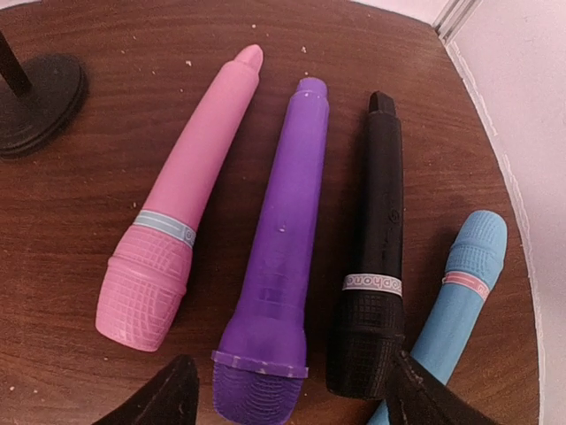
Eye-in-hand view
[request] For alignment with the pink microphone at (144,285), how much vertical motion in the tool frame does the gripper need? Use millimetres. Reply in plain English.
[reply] In the wrist camera image, the vertical offset of the pink microphone at (144,285) from the gripper's pointing line is 3 millimeters up.
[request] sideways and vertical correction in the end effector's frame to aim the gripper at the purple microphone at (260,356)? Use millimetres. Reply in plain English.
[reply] To line the gripper up with the purple microphone at (260,356) in its own frame, it should move 14 millimeters left and 24 millimeters down.
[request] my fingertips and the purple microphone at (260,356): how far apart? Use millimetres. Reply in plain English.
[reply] The purple microphone at (260,356) is located 37 millimeters from the end effector's fingertips.
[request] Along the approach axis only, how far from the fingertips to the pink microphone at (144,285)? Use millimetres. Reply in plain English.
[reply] To be level with the pink microphone at (144,285), the gripper must still advance 40 millimeters.
